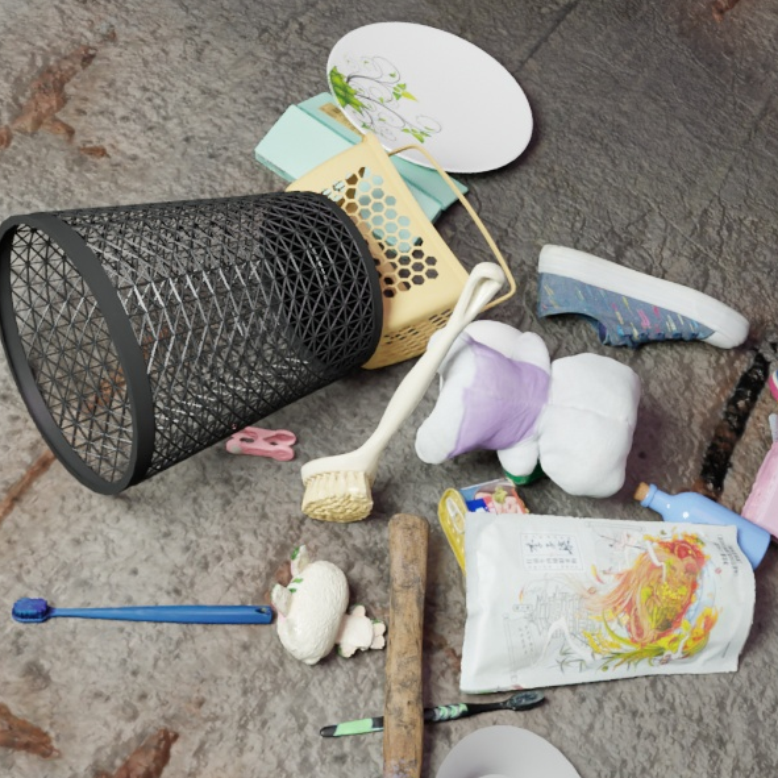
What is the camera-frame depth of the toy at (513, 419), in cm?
104.7
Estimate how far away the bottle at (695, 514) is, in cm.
113.3
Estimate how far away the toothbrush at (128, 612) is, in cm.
92.8
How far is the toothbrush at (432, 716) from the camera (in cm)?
96.6
